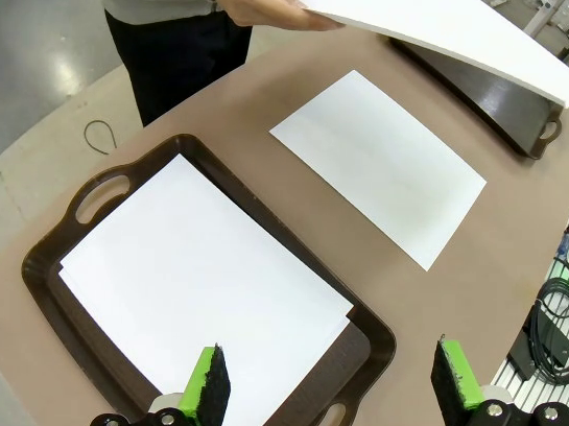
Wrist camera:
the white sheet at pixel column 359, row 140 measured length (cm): 29.4
